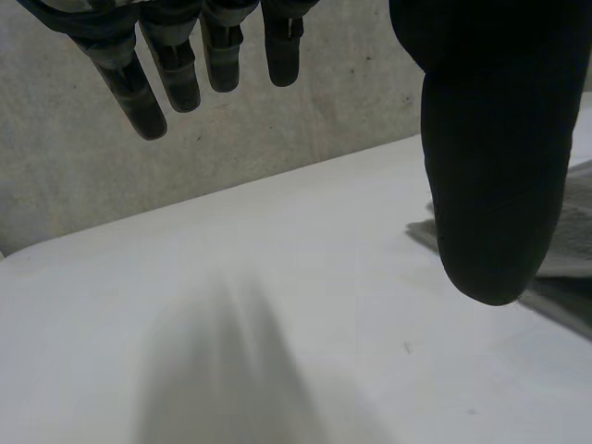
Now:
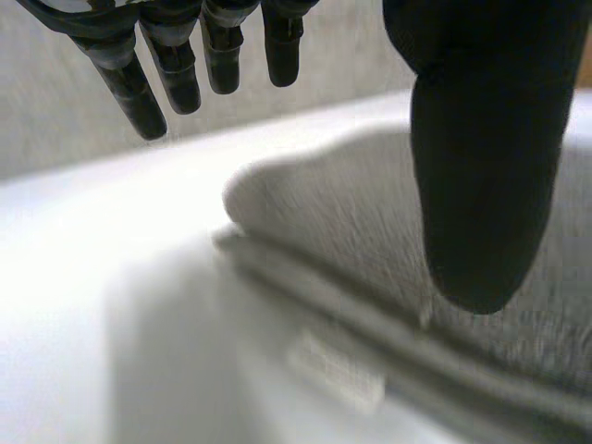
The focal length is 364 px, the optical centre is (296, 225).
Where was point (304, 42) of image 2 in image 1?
hidden
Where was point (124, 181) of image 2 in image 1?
[301, 192]
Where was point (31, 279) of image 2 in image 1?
[280, 259]
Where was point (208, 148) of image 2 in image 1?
[358, 164]
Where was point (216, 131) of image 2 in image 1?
[356, 150]
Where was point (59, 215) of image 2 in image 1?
[266, 217]
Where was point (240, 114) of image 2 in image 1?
[376, 134]
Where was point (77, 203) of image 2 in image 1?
[273, 208]
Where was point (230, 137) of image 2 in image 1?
[372, 154]
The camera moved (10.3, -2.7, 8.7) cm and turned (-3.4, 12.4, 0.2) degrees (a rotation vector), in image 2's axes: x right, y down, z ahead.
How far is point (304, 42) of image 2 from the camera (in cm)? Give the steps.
In image 1: hidden, so can't triangulate
Depth by eye ≈ 66.9 cm
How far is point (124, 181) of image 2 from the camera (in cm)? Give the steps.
In image 1: (301, 192)
Lens distortion: small
Corrected for the turn = (301, 192) rotated by (3.4, -12.4, -0.2) degrees = (221, 169)
Disparity in x = 221 - 124 = 97 px
Pixels from centre = 221 - 296 = -75 px
Depth = (focal length * move right - pixels from centre * move ahead) / disparity = (364 * 10.3 - (-75) * 8.7) / 97 = (3749.2 - (-652.5)) / 97 = 4401.7 / 97 = 45.4 cm
